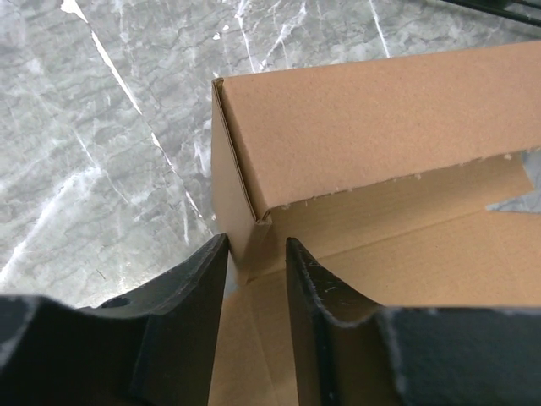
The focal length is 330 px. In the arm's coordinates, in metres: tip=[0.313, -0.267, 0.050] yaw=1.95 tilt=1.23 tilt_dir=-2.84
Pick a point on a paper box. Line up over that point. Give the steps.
Paper box: at (379, 127)
Going straight down, the gripper lands at: (256, 244)
Offset right in the image: about 0.028 m
Offset up in the image: about 0.025 m
Image right, in the arm's axes = (cos(yaw), sin(yaw)) = (cos(1.95), sin(1.95)) = (-0.370, 0.929)
Image up, in the arm's axes = (-sin(yaw), cos(yaw)) = (-0.929, -0.370)
Move = offset right * image right + offset up * image up = 0.028 * (-0.370, 0.929) + 0.025 * (-0.929, -0.370) = (-0.034, 0.017) m
Target = tip + move = (0.313, -0.267) + (-0.034, 0.017) = (0.279, -0.250) m
Distance to move = sqrt((-0.034)^2 + 0.017^2) = 0.038 m
Lined up already (within 0.02 m)? 0.038 >= 0.02, so no
